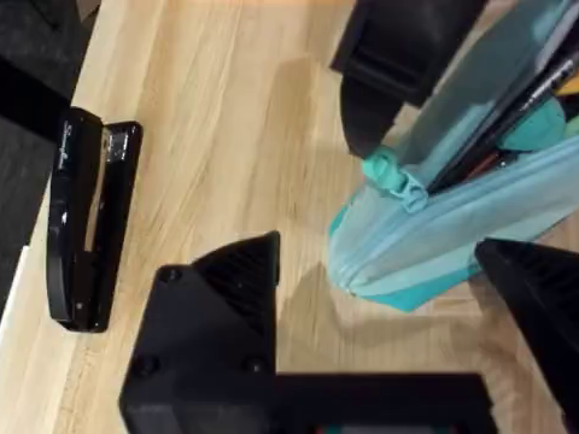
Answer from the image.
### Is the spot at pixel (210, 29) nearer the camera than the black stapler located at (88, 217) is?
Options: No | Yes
No

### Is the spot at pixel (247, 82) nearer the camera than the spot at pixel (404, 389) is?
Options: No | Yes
No

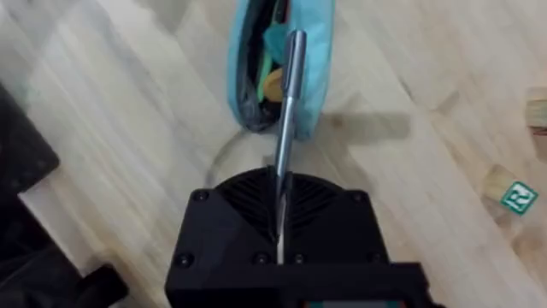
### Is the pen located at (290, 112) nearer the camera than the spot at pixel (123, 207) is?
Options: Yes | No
Yes

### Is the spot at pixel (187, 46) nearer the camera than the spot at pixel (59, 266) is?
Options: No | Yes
Yes

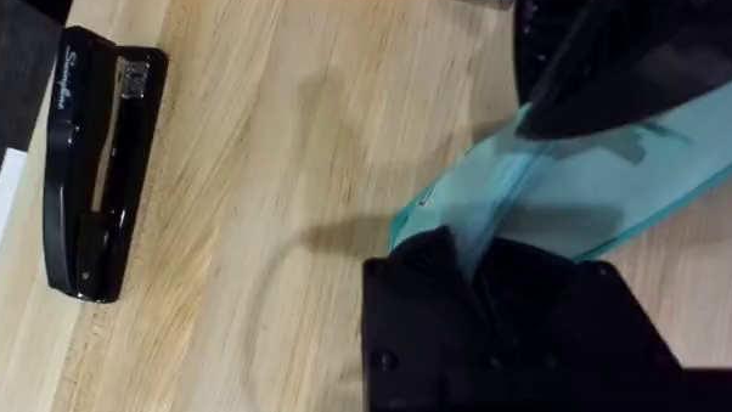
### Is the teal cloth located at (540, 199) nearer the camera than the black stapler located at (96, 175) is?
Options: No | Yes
Yes

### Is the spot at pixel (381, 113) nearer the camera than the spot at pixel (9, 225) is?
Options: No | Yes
Yes

